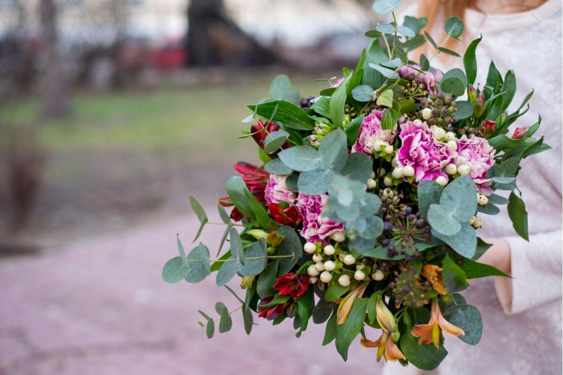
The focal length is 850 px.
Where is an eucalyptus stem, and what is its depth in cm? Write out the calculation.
Pixel: (245, 258)
Edges: (185, 261), (293, 255)
Size in pixels = sqrt((293 - 185)^2 + (261 - 255)^2) = 108 px
Actual size ≈ 10.3 cm
Depth = focal length * actual size / size in pixels = 850 * 10.3 / 108 = 81.1 cm
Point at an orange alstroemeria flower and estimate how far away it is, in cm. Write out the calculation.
Pixel: (435, 327)
Edges: (411, 334), (459, 327)
Size in pixels = sqrt((459 - 411)^2 + (334 - 327)^2) = 49 px
Actual size ≈ 4.3 cm
Depth = focal length * actual size / size in pixels = 850 * 4.3 / 49 = 74.6 cm
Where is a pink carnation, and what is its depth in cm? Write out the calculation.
Pixel: (422, 152)
Edges: (400, 125), (446, 177)
Size in pixels = sqrt((446 - 400)^2 + (177 - 125)^2) = 69 px
Actual size ≈ 6.3 cm
Depth = focal length * actual size / size in pixels = 850 * 6.3 / 69 = 77.6 cm
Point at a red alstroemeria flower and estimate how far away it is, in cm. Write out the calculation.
Pixel: (264, 132)
Edges: (250, 127), (289, 143)
Size in pixels = sqrt((289 - 250)^2 + (143 - 127)^2) = 42 px
Actual size ≈ 4.1 cm
Depth = focal length * actual size / size in pixels = 850 * 4.1 / 42 = 83.0 cm
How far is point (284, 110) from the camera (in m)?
0.816
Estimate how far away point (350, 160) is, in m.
0.743
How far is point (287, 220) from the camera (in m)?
0.803
